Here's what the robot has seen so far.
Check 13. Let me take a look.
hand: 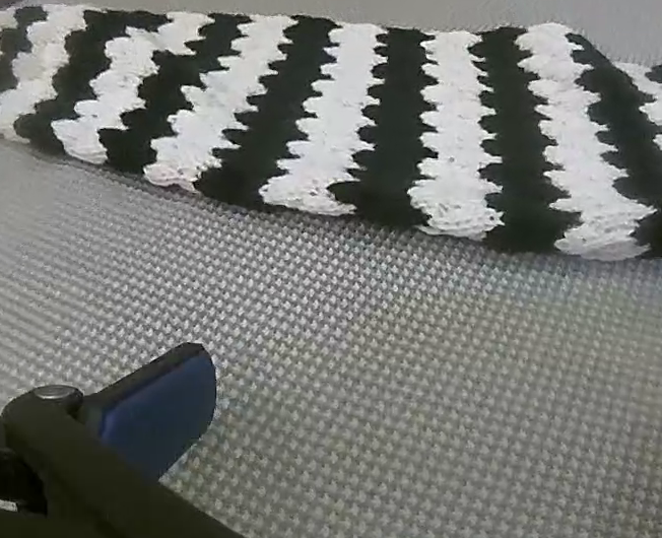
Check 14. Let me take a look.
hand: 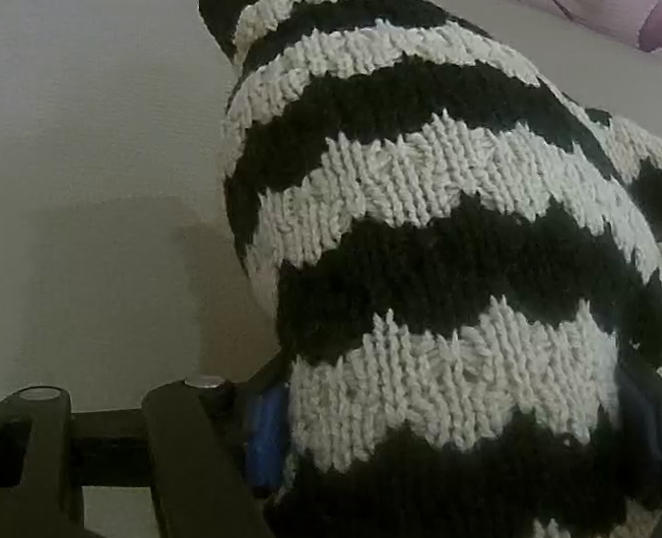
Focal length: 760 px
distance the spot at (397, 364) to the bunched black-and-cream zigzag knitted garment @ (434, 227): 2 cm.
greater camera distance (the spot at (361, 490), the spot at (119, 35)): The spot at (119, 35).
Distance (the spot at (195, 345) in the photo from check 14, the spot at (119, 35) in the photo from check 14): 18 cm.
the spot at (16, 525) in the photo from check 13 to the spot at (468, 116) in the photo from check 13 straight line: 21 cm.
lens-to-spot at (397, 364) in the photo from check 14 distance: 10 cm.
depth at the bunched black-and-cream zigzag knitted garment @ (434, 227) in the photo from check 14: 11 cm.
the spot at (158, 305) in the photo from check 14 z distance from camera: 25 cm.
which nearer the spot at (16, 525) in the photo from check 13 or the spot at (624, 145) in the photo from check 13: The spot at (16, 525) in the photo from check 13.
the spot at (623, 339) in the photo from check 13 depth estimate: 18 cm.
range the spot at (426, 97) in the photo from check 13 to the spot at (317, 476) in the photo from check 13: 15 cm.
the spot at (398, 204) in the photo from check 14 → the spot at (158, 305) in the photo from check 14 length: 16 cm.
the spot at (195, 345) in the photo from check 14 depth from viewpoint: 25 cm.
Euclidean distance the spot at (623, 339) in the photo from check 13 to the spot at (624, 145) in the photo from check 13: 7 cm.
